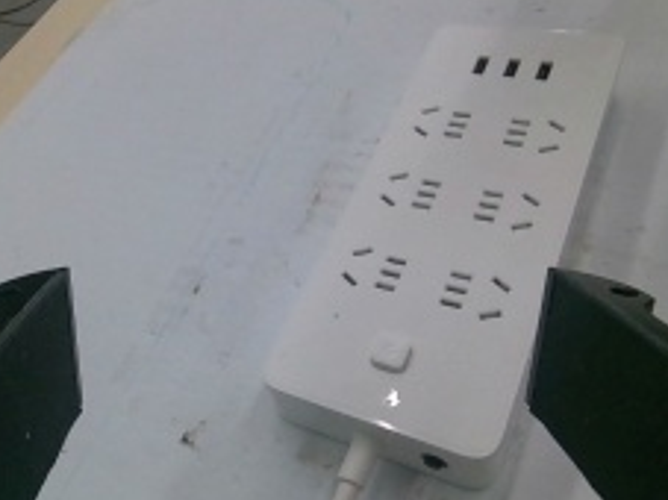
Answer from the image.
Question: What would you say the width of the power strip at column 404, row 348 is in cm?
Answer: 8.2 centimeters

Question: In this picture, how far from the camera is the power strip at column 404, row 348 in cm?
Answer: 22.1 centimeters

